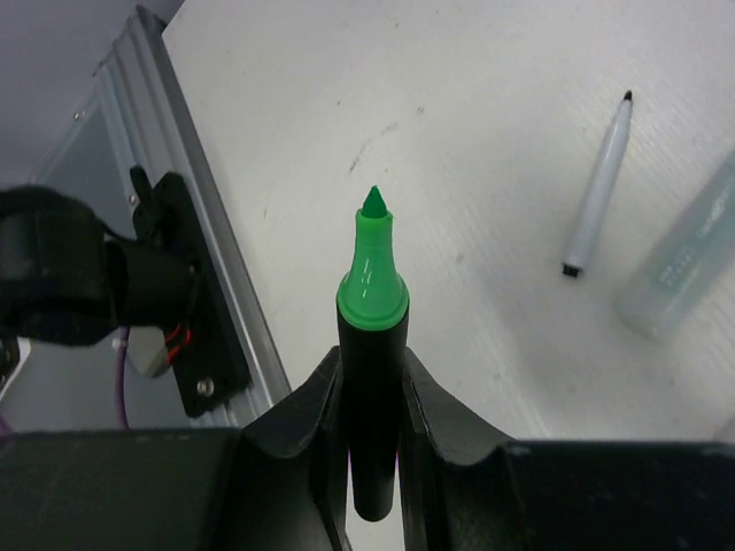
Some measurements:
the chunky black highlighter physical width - 0.6 inches
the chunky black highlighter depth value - 3.8 inches
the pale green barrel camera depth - 7.1 inches
